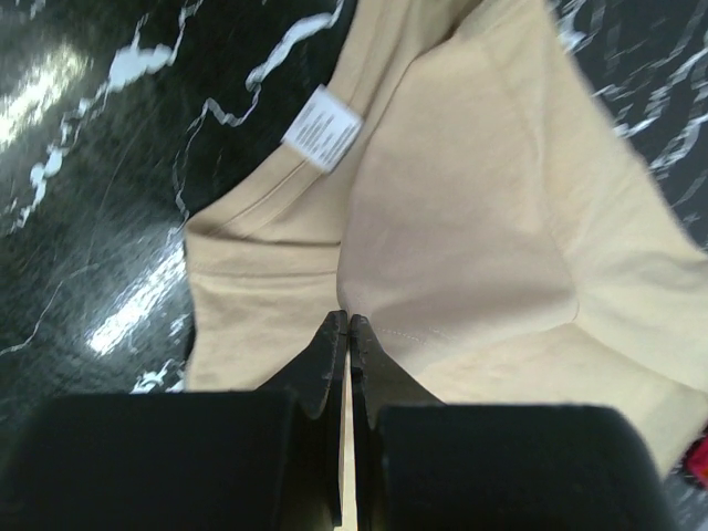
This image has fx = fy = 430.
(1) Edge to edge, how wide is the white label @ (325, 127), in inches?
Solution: Approx. 1.2 in
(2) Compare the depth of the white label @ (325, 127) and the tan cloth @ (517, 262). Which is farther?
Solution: The tan cloth
